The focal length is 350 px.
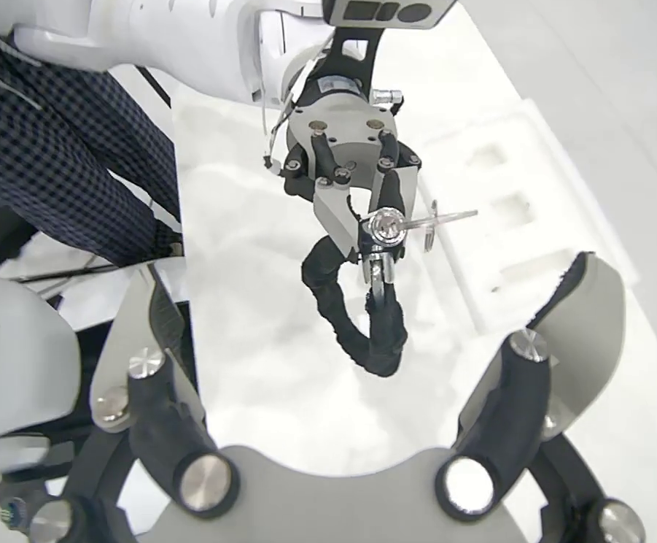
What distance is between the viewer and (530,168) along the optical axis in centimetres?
46.5

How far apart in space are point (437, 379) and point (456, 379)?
0.93 inches

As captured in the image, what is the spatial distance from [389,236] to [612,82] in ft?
4.899

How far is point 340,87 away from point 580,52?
1457 millimetres

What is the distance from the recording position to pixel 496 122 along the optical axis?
488mm

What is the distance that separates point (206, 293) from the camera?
21.51 inches

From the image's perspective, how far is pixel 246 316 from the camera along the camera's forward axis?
1.724ft

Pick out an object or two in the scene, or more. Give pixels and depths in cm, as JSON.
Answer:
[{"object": "lock", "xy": [386, 226], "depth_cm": 17.2}]

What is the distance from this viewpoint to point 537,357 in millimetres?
71

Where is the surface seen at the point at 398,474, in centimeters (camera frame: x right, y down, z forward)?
(1.2, 3.5, 6.1)

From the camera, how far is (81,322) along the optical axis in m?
0.851

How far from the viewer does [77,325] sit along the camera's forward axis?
33.51 inches

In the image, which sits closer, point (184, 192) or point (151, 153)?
point (184, 192)

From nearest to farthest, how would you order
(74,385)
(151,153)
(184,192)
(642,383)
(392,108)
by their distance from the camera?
(392,108), (642,383), (74,385), (184,192), (151,153)

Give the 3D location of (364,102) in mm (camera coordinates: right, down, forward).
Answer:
(25, -126, 244)

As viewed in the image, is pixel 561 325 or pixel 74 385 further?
pixel 74 385

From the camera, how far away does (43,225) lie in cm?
76.4

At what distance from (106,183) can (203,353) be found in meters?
0.541
